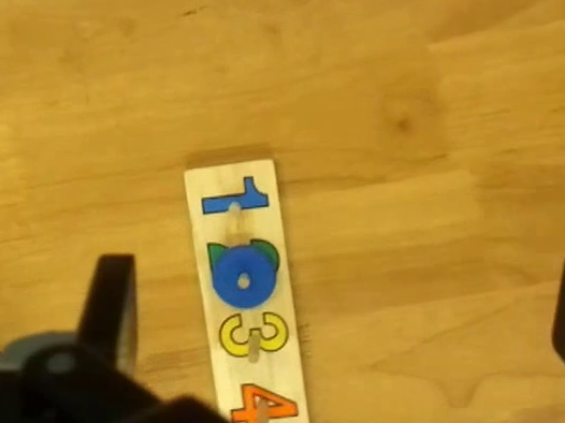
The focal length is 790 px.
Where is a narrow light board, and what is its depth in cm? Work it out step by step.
Location: (231, 191)
Edges: (207, 323), (294, 311)
Size in the image = √((294 - 207)² + (323 - 311)²) = 88 px
True size ≈ 5.4 cm
Depth = focal length · true size / size in the image = 790 · 5.4 / 88 = 48.5 cm
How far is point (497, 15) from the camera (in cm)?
44.8
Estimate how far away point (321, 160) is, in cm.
46.8
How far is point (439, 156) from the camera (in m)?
0.462
